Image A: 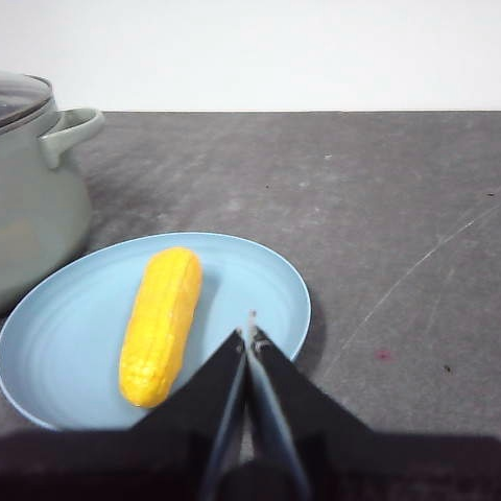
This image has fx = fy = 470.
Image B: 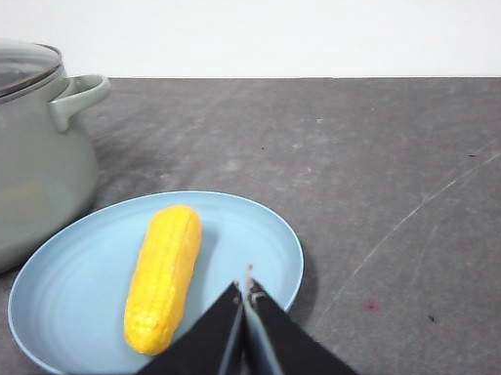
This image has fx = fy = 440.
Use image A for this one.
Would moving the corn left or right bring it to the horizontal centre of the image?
right
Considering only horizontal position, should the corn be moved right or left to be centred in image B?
right
